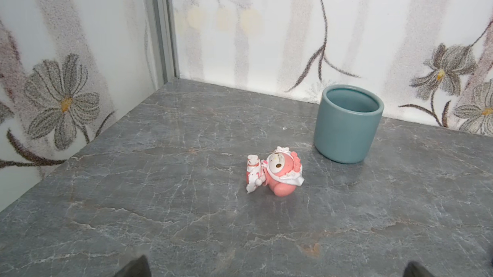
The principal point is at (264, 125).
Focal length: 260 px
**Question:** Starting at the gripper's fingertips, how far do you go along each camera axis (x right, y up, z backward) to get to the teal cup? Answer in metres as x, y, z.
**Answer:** (0.089, 0.053, -0.203)

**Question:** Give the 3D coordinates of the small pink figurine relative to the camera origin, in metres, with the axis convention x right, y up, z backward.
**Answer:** (0.002, -0.047, -0.257)

